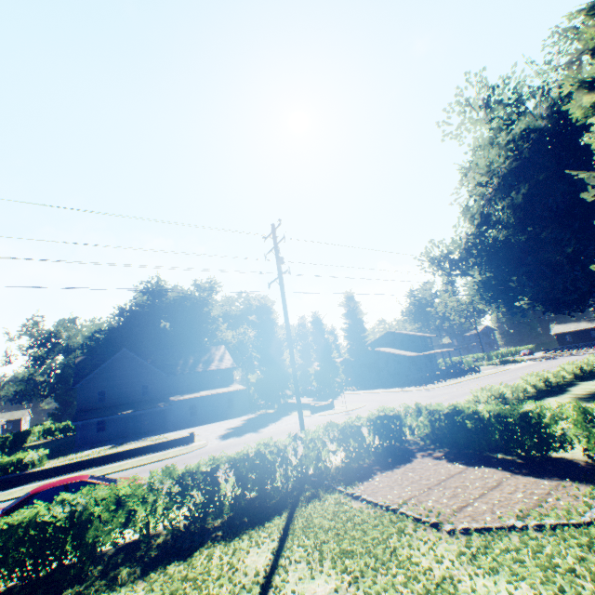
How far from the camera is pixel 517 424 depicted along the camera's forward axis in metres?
10.5

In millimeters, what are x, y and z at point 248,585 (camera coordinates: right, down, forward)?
(-1018, 6003, 6207)

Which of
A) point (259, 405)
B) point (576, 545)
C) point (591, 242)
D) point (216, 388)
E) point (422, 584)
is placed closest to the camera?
point (422, 584)

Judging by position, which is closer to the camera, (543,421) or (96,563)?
(96,563)

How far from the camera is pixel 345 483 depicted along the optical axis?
1071 centimetres

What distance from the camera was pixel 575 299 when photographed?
20.9 meters

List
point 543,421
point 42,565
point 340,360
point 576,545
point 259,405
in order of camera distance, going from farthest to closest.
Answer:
point 340,360, point 259,405, point 543,421, point 42,565, point 576,545

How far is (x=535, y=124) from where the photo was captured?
1991 cm

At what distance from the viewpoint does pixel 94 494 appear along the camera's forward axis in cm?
805

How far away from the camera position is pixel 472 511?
764cm

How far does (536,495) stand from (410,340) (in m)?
54.6

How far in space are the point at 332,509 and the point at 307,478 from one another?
2.38 metres

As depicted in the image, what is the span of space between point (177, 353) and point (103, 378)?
429 inches

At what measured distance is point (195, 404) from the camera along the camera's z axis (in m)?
39.1

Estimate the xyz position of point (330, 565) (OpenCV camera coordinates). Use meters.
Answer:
(0.70, 5.70, 6.32)

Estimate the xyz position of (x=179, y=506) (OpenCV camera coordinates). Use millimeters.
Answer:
(-3518, 6243, 8898)

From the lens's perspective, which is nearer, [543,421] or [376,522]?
[376,522]

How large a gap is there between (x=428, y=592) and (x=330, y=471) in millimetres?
7495

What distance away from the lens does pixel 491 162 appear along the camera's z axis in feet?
61.5

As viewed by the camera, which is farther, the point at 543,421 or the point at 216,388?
the point at 216,388

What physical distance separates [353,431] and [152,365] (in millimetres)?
36759

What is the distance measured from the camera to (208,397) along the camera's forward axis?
39.9 metres

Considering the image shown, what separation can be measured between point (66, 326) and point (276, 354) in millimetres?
65193
